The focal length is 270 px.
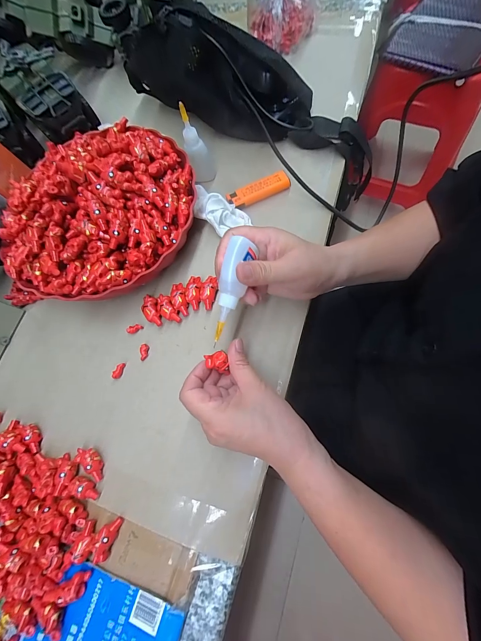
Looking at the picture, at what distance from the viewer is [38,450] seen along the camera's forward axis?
292 millimetres

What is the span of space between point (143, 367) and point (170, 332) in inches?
1.90

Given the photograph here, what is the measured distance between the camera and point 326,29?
431mm

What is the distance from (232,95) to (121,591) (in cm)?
54.3

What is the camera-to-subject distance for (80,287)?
284 millimetres

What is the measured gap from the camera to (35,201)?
0.273m

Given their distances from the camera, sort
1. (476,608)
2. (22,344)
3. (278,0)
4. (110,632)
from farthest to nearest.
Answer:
1. (278,0)
2. (22,344)
3. (110,632)
4. (476,608)

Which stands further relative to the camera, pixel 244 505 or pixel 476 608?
pixel 244 505

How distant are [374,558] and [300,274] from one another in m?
0.227

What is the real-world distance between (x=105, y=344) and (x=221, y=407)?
18.4cm

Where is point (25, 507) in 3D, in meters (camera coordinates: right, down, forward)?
(-0.208, 0.181, 0.266)

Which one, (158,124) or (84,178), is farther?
(158,124)

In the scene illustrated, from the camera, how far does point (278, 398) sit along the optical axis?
9.29 inches

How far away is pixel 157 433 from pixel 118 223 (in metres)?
0.218

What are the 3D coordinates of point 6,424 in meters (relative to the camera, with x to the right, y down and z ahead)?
(-0.265, 0.118, 0.311)

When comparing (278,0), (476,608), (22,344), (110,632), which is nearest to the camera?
(476,608)

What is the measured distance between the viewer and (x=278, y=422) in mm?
217

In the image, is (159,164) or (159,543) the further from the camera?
(159,164)

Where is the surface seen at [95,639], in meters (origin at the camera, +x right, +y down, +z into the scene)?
(-0.125, 0.277, 0.237)

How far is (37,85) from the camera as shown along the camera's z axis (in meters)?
0.378

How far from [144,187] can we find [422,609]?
1.373 ft

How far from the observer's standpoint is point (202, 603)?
23.9 centimetres

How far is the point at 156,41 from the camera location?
32.0 cm
